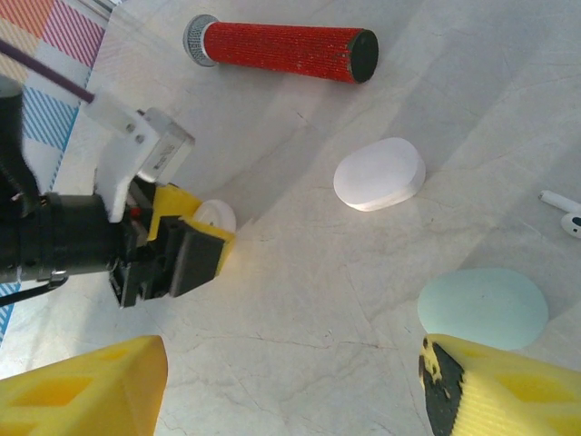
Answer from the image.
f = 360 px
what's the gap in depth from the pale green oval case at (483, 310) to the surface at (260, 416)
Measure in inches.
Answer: 3.5
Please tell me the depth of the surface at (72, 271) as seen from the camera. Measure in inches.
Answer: 9.3
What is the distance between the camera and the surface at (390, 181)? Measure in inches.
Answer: 8.8
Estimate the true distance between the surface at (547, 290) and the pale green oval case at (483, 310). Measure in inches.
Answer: 1.5
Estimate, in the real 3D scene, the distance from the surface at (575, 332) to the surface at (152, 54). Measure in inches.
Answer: 22.4
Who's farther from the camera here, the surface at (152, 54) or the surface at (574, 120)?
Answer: surface at (152, 54)
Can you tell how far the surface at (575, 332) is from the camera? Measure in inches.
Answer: 6.9
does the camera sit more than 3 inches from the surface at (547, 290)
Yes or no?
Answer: Yes.
